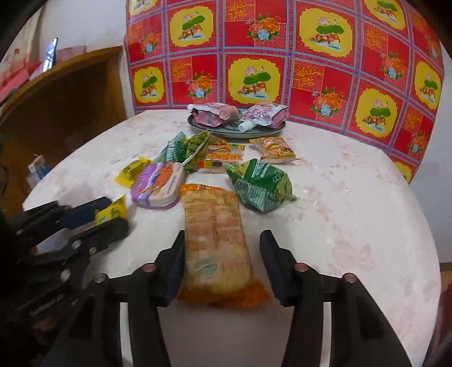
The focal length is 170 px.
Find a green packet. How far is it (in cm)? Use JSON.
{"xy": [262, 186], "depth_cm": 12.9}
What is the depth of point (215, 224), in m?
0.109
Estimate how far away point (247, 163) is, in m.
0.143
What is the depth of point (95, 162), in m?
0.216
